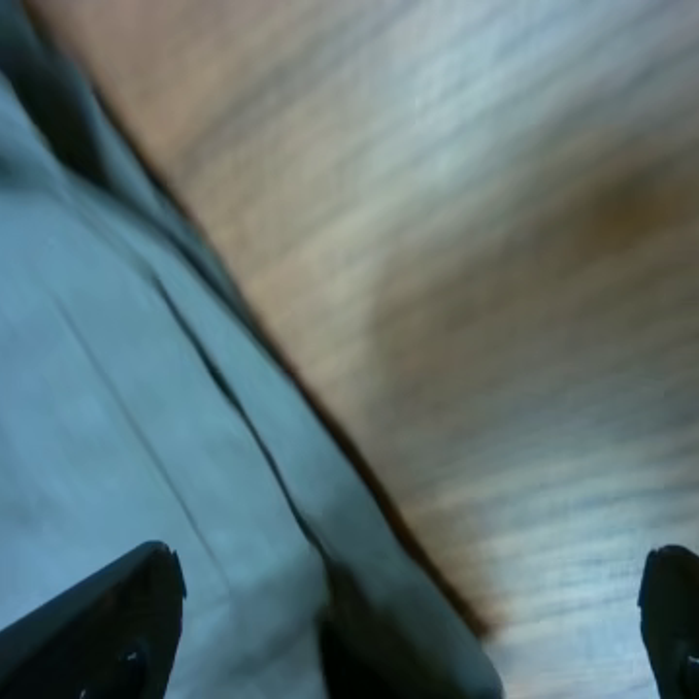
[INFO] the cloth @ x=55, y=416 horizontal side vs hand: Left.
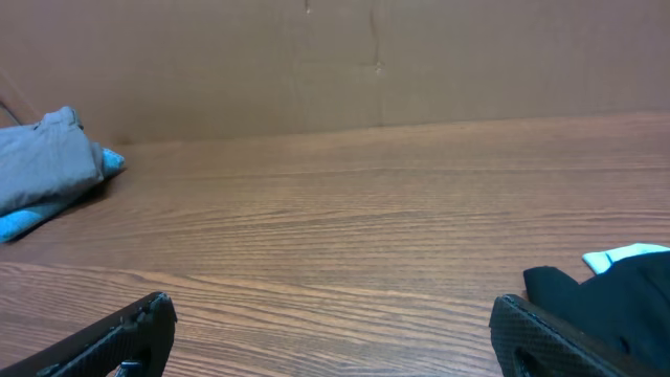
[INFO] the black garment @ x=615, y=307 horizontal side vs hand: Right.
